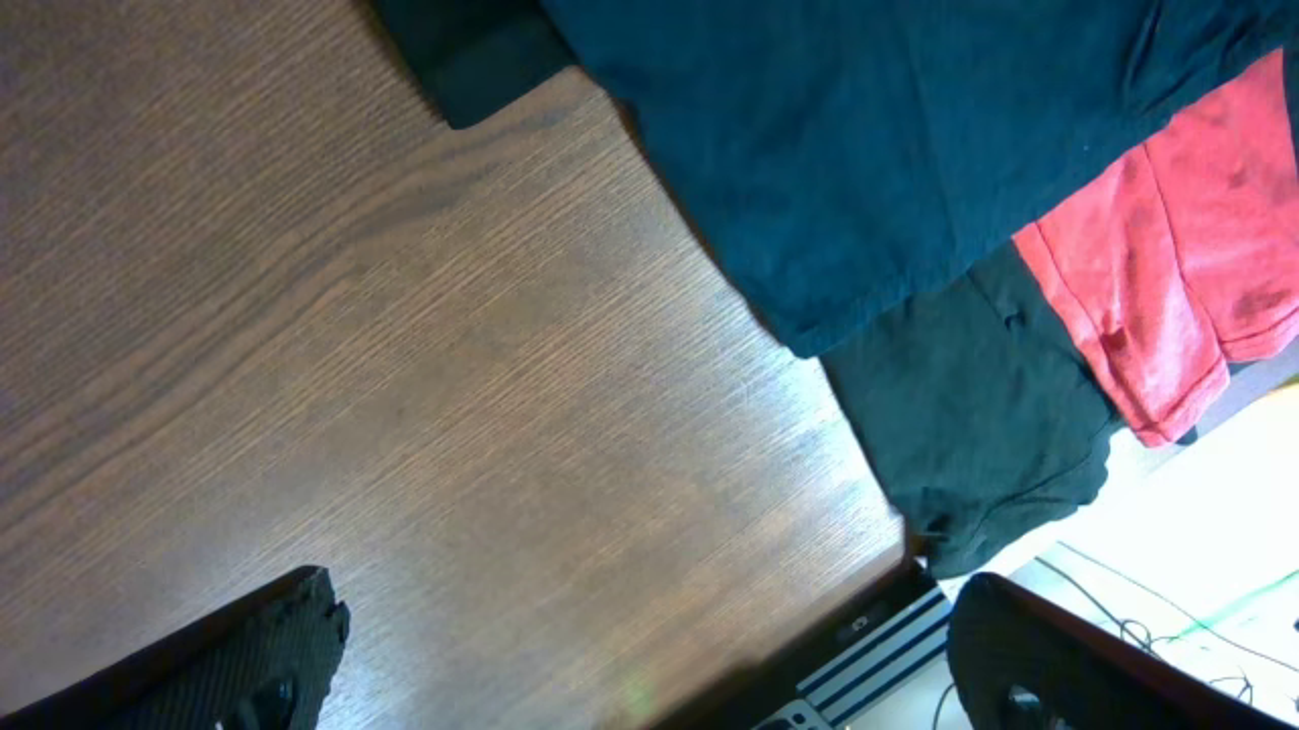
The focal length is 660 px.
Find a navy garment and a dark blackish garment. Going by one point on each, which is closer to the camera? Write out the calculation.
Navy garment: at (873, 130), depth ≈ 25.9 cm
Dark blackish garment: at (985, 422), depth ≈ 34.2 cm
Compare the depths: 25.9 < 34.2
Closer: navy garment
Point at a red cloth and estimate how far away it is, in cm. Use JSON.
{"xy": [1161, 254], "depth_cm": 31.5}
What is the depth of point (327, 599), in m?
0.094
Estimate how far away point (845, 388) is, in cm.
32.4
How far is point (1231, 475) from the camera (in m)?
0.419
